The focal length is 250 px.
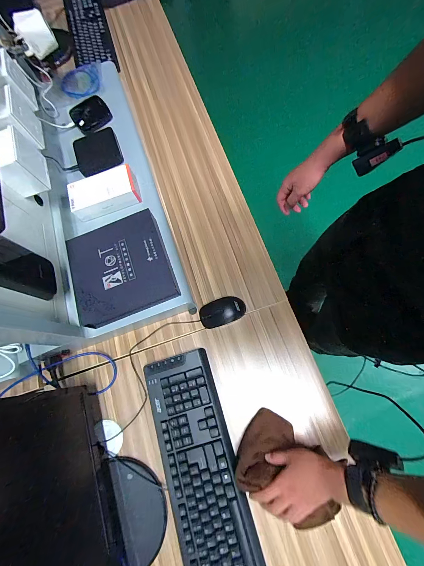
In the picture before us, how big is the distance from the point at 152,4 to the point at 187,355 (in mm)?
1318

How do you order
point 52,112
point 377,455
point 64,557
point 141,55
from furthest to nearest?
point 141,55 > point 52,112 > point 64,557 > point 377,455

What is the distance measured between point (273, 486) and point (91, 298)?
0.486 meters

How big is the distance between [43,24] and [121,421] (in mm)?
927

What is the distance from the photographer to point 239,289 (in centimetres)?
61.5

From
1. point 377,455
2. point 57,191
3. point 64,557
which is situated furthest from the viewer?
point 57,191

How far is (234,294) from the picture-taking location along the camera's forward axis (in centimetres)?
61.1

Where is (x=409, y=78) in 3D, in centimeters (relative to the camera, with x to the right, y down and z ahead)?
(26.5, -27.5, 33.9)

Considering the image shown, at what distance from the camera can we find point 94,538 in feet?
1.519

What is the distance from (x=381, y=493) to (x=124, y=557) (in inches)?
18.06

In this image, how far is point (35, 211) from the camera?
1.872 feet

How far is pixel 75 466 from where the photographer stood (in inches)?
20.10

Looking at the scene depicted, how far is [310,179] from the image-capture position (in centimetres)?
48.7

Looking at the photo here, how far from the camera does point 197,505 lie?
473mm

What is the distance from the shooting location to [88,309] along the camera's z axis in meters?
0.509

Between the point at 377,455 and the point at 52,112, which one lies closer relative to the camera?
the point at 377,455

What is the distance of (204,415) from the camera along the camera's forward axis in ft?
1.680

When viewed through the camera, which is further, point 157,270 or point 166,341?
point 166,341

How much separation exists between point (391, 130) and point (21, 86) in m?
0.765

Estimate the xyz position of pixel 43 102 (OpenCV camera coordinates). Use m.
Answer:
(-0.496, -0.531, 0.742)

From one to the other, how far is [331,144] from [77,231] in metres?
0.600

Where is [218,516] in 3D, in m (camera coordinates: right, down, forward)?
(0.012, 0.431, 0.466)

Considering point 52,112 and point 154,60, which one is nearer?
point 52,112
